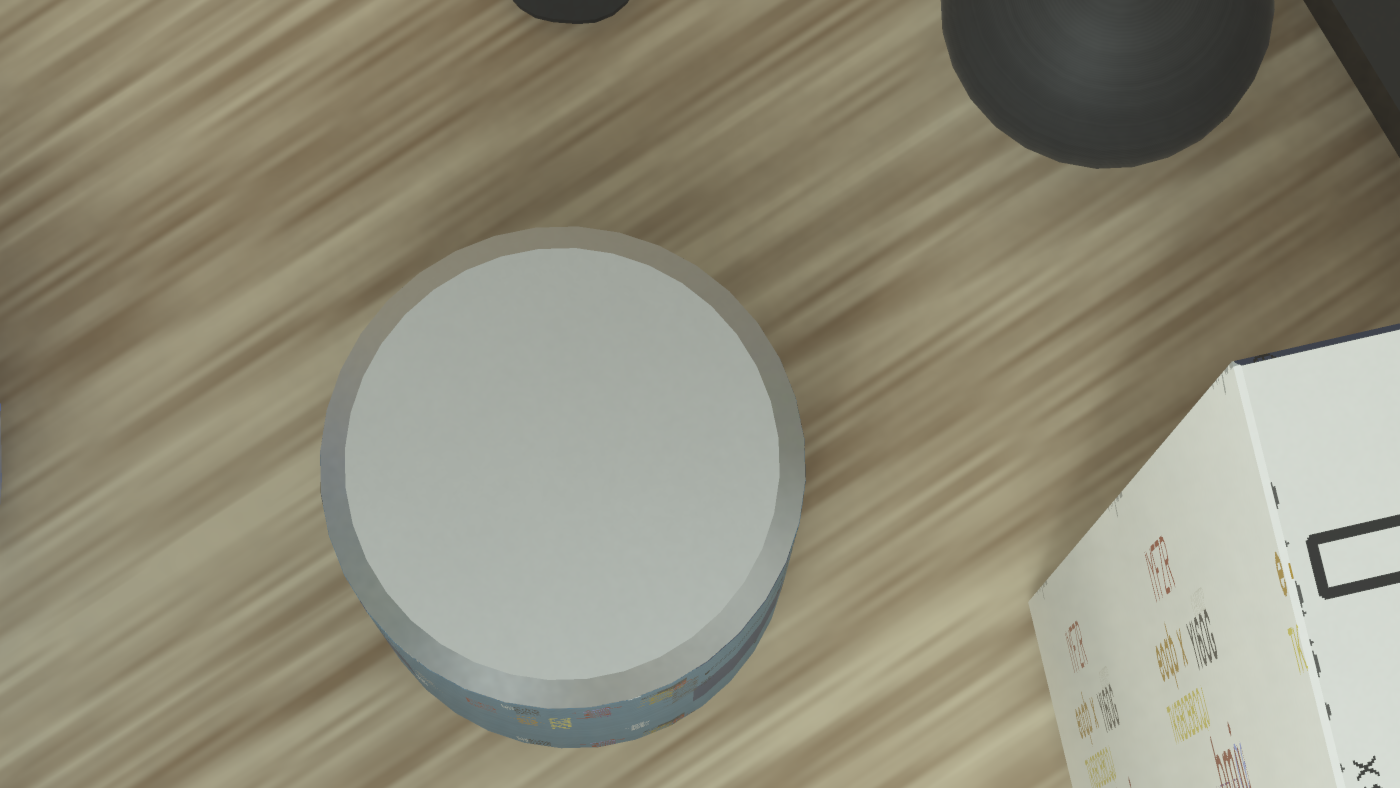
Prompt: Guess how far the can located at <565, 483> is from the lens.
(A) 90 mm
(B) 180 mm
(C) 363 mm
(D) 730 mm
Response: D

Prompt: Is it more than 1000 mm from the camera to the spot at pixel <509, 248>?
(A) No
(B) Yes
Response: A

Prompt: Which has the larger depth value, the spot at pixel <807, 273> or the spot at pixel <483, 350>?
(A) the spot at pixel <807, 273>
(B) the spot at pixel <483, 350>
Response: A

